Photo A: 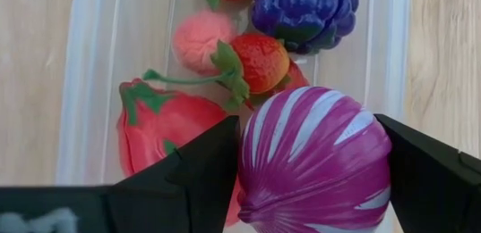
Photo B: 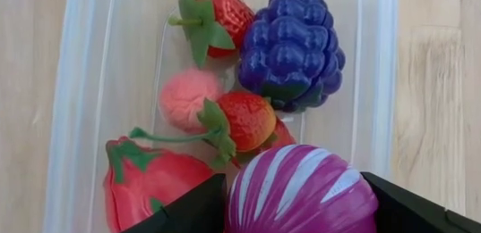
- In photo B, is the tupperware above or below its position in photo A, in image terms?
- below
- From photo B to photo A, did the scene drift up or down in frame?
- up
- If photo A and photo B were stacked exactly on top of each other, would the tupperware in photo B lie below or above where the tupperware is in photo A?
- below
